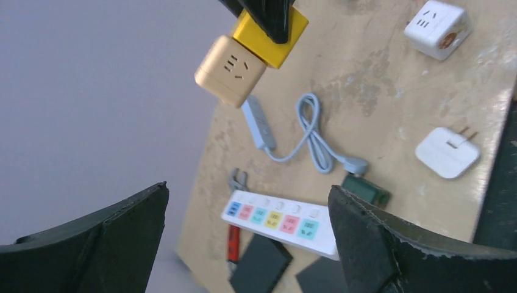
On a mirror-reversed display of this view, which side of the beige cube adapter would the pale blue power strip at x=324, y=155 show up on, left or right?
Left
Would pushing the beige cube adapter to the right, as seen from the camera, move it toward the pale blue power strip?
Yes
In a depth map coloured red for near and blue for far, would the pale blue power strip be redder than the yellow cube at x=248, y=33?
No
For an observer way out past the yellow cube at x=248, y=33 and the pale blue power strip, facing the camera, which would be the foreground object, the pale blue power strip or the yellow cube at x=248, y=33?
The pale blue power strip
